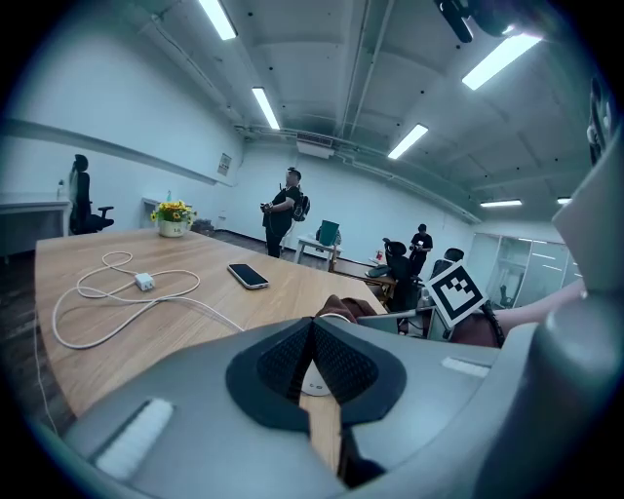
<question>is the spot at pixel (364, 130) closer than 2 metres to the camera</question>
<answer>no</answer>
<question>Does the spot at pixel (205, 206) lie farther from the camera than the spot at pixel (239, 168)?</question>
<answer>no</answer>
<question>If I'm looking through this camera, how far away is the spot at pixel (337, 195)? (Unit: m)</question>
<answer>3.85 metres</answer>
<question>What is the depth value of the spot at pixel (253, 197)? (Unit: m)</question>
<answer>3.98 metres</answer>
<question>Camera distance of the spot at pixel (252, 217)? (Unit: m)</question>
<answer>4.04 metres</answer>
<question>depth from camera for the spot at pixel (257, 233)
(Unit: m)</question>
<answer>4.09 metres</answer>
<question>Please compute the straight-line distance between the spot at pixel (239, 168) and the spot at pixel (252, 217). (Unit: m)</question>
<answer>1.61 metres</answer>
